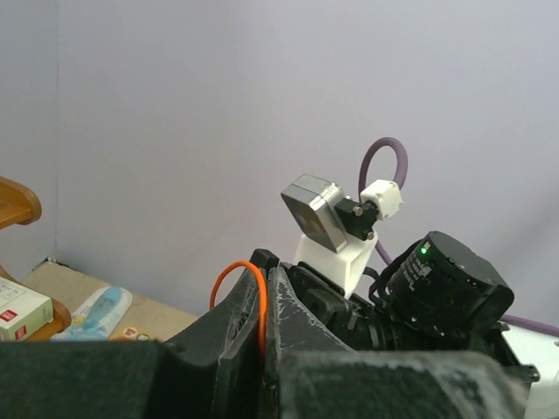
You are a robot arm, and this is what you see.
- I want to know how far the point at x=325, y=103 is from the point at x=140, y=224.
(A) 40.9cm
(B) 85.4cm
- A
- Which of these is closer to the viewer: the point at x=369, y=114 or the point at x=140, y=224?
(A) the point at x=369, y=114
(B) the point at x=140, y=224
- A
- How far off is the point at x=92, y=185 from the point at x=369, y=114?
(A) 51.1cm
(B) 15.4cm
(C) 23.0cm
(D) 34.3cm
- A
